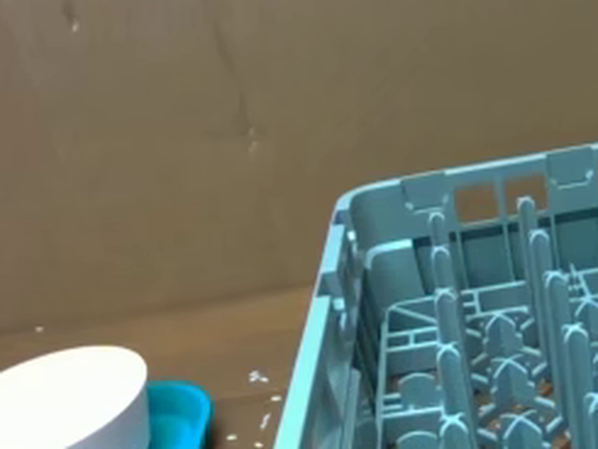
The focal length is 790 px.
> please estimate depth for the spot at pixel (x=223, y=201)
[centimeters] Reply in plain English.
The spot at pixel (x=223, y=201) appears at a camera distance of 63.5 centimeters.
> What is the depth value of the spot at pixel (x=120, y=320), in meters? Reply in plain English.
Looking through the camera, the spot at pixel (x=120, y=320) is about 0.675 meters away.
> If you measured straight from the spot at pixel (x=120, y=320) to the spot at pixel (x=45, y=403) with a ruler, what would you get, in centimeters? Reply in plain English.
The spot at pixel (x=120, y=320) and the spot at pixel (x=45, y=403) are 21.2 centimeters apart.
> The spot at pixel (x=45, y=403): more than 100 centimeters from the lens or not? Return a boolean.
False
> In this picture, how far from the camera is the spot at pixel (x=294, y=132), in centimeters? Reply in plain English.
From the lens, the spot at pixel (x=294, y=132) is about 60.6 centimeters away.
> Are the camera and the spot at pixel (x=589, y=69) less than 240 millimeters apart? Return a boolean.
False
